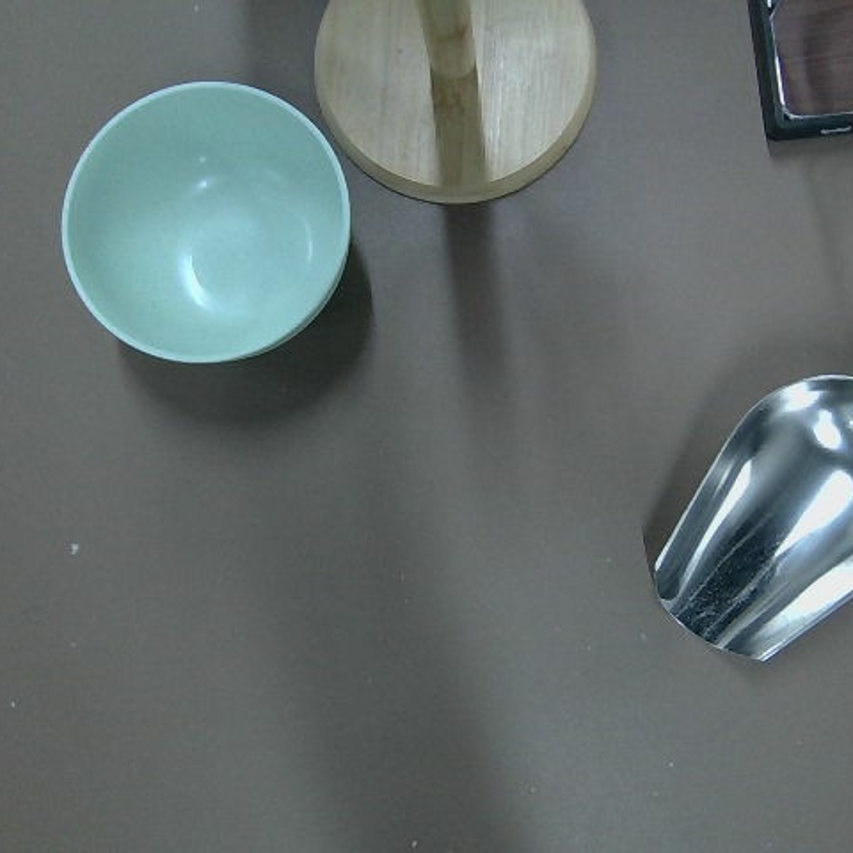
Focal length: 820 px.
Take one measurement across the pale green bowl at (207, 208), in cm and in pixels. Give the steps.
Actual size ≈ 13.3 cm
Opposite edges: (63, 222), (349, 222)
Size in the image = 349 - 63 = 286 px
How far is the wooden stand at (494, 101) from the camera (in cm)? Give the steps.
Actual size ≈ 14.3 cm
Opposite edges: (320, 101), (590, 101)
Size in the image = 590 - 320 = 270 px
Distance = focal length · actual size / size in the image = 820 · 14.3 / 270 = 43.4 cm
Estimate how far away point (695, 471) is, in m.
0.423
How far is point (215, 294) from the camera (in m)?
0.427
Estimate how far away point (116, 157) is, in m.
0.394
